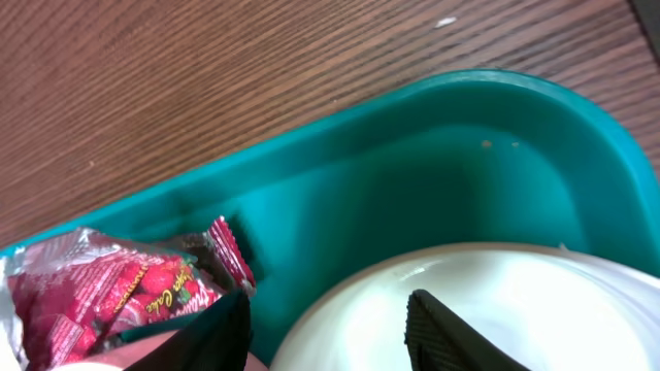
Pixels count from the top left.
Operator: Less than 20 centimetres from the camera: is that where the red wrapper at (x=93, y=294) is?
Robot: yes
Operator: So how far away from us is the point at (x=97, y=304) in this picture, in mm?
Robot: approximately 137 millimetres
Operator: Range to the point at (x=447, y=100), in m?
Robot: approximately 0.103 metres
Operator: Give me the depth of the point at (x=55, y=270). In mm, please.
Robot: approximately 141 millimetres
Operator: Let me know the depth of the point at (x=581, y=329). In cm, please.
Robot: approximately 9.3 centimetres
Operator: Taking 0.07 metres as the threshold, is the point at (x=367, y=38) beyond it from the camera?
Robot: yes
